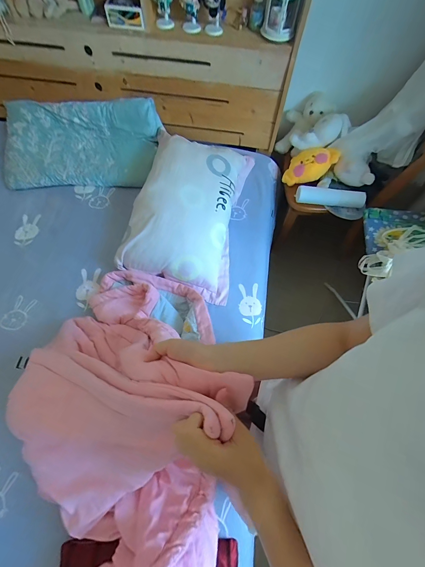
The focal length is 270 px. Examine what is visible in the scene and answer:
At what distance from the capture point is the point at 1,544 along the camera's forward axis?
0.775 meters

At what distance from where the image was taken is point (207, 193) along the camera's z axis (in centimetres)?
98.1

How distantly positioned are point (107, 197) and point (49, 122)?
0.406m

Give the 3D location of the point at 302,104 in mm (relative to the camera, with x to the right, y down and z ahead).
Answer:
(378, -752, 1148)

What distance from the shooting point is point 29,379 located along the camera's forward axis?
0.648m

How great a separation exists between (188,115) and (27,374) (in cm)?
105.9

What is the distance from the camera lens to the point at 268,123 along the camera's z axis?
1122 mm

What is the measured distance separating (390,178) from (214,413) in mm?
1217

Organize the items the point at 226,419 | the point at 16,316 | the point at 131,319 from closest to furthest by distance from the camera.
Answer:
the point at 226,419, the point at 131,319, the point at 16,316

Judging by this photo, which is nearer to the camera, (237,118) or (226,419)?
(226,419)

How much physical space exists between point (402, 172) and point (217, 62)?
2.660 ft

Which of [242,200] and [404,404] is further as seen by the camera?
[242,200]

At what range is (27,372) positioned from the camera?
0.673 m

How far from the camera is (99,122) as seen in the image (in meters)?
1.138

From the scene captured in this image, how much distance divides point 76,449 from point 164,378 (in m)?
0.351

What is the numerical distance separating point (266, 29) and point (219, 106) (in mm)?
274

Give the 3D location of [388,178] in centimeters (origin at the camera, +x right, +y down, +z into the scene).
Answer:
(71.4, -42.6, 110.5)

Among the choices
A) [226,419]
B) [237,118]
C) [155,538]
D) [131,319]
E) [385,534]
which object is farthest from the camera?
[237,118]

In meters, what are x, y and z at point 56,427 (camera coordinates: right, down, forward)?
(-0.311, 0.286, 0.542)

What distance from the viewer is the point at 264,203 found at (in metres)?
1.188

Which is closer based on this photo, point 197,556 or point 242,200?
point 197,556

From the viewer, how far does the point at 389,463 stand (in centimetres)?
20.1

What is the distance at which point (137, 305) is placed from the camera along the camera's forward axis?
0.901 m
